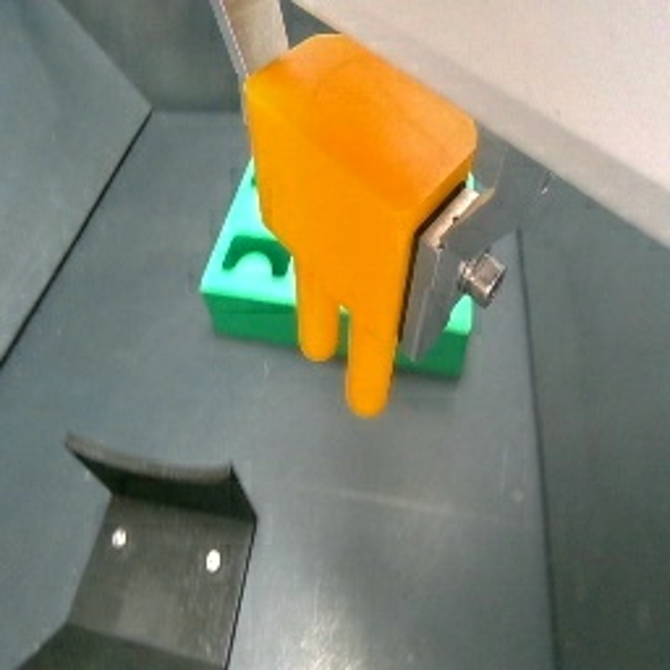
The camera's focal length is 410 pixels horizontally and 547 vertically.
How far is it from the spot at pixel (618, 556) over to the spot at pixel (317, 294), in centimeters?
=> Approx. 22.2 cm.
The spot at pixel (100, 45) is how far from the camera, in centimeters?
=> Approx. 56.3 cm.
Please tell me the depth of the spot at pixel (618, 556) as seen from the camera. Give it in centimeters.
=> Approx. 24.1 cm.
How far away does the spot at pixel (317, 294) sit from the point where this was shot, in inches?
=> Approx. 6.7 in.
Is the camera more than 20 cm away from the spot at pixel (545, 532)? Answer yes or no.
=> Yes.
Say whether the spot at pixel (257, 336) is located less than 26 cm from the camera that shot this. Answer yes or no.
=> No.
